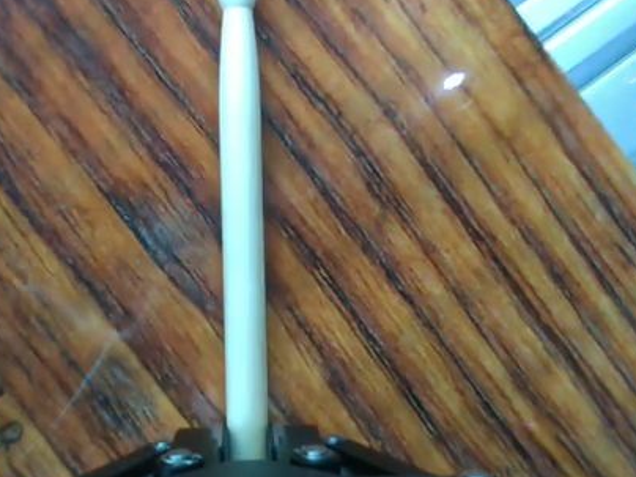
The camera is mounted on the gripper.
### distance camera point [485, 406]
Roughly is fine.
275 mm

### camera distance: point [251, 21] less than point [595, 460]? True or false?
true

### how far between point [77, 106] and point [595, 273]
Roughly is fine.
200 mm

